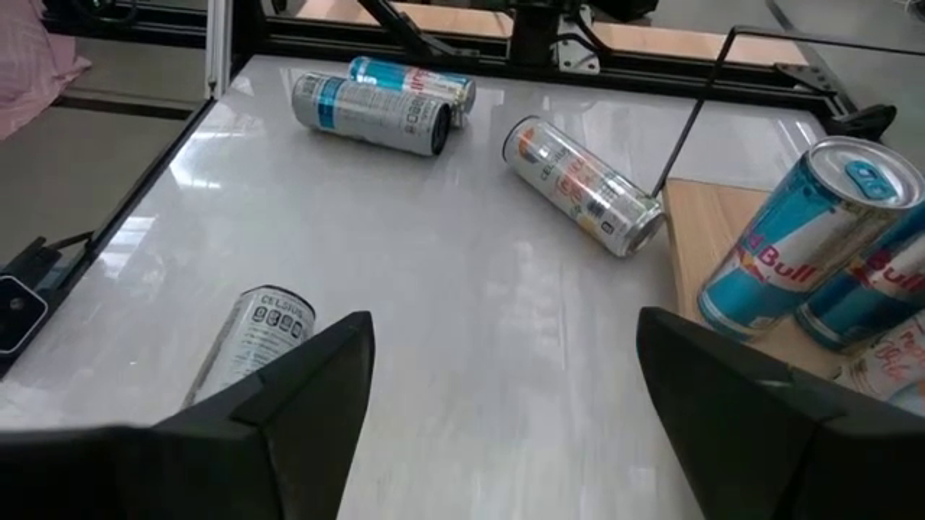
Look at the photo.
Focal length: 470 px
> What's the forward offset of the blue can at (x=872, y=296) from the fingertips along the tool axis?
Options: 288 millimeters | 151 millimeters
151 millimeters
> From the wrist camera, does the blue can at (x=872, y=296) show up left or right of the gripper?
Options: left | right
right
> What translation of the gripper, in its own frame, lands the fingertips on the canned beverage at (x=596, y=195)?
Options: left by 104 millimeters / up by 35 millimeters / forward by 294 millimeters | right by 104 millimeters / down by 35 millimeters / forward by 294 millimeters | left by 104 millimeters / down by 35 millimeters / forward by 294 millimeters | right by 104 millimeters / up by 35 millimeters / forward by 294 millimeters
right by 104 millimeters / down by 35 millimeters / forward by 294 millimeters
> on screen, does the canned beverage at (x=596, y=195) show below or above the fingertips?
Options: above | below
above
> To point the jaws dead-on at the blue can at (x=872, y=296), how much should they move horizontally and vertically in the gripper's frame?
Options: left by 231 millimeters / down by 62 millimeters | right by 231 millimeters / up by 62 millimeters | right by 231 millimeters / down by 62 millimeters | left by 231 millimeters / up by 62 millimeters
right by 231 millimeters / down by 62 millimeters
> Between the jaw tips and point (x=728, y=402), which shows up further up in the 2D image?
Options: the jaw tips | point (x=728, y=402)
the jaw tips
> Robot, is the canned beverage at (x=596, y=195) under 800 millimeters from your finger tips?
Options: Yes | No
Yes
